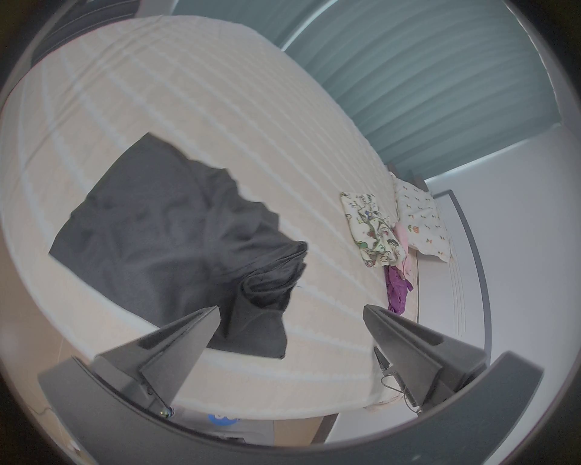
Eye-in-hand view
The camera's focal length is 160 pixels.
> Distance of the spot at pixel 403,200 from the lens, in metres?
approximately 0.938 m
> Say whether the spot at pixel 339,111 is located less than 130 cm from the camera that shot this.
yes
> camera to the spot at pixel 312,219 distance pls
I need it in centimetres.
approximately 33.2 cm
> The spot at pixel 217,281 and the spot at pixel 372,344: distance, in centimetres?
approximately 47.5 cm
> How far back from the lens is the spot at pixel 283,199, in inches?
approximately 11.6 in
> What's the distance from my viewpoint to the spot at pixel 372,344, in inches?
approximately 14.6 in
